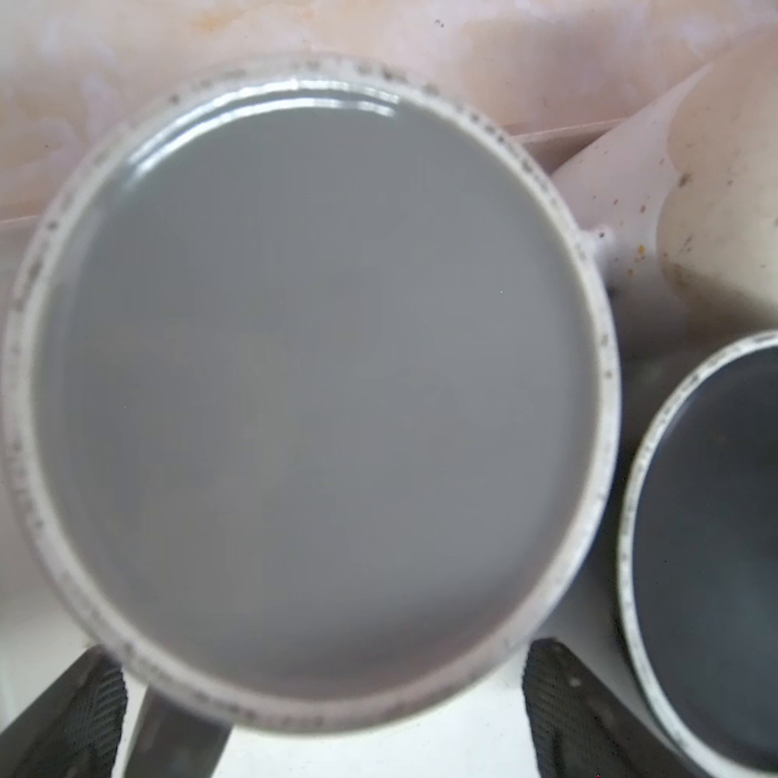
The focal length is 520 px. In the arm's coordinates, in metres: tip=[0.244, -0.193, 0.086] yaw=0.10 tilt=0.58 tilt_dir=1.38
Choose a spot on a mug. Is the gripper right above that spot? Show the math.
Mug: pixel (309, 396)
Where the gripper would land: (272, 573)
Offset right in the image: about -0.007 m (measured parallel to the ground, though from here the point appears right of the landing spot)
Offset up in the image: about 0.046 m
Image right, in the arm's axes = (cos(yaw), sin(yaw)) = (cos(0.10), sin(0.10)) = (0.995, 0.100)
Image up, in the arm's axes = (-sin(yaw), cos(yaw)) = (-0.100, 0.995)
Move = offset right * image right + offset up * image up = -0.007 * (0.995, 0.100) + 0.046 * (-0.100, 0.995) = (-0.012, 0.045) m
Goal = tip + move = (0.244, -0.193) + (-0.012, 0.045) = (0.232, -0.148) m
Length of the move = sqrt((-0.012)^2 + 0.045^2) = 0.047 m
Lined up (within 0.02 m)? 0.047 >= 0.02, so no
